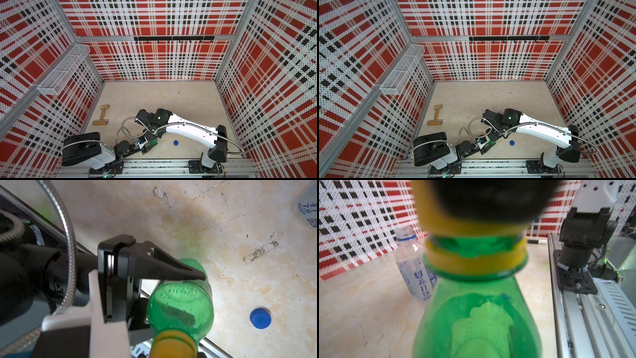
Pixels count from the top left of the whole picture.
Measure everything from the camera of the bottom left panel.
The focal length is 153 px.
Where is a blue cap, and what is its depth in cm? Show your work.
Pixel: (260, 318)
Opposite edges: (260, 307), (260, 328)
Apparent span = 328 - 307 = 21 px
Actual span ≈ 3.5 cm
Distance from the camera = focal length × actual span / apparent span = 153 × 3.5 / 21 = 25.5 cm
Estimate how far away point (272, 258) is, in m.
0.254
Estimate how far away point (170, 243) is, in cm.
27.0
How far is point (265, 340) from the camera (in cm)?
29.0
